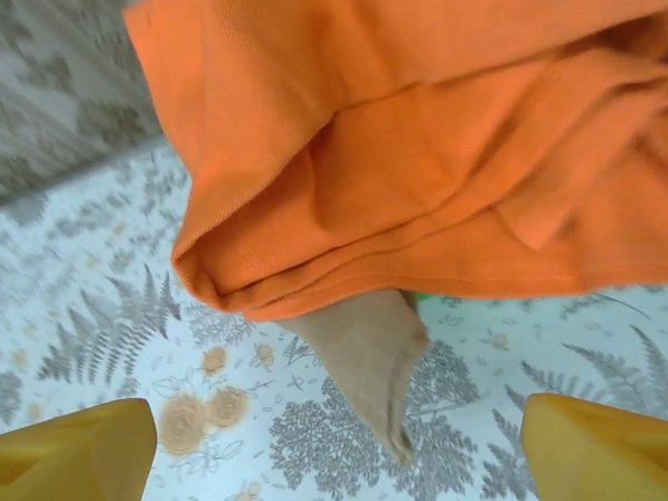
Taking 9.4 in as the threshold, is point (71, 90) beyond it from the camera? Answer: Yes.
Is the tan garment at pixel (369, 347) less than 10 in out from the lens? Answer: Yes.
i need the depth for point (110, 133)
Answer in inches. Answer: 18.0 in.
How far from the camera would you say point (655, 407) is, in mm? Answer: 262 mm.
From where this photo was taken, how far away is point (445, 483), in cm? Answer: 28.1 cm.
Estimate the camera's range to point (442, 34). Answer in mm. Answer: 189 mm.
